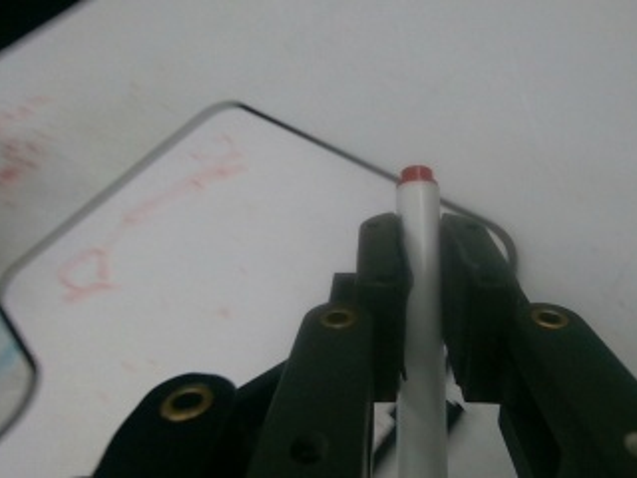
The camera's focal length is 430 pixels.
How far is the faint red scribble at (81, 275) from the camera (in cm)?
20.6
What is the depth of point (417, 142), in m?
0.213
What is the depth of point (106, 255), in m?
0.207
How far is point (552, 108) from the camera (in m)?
0.208
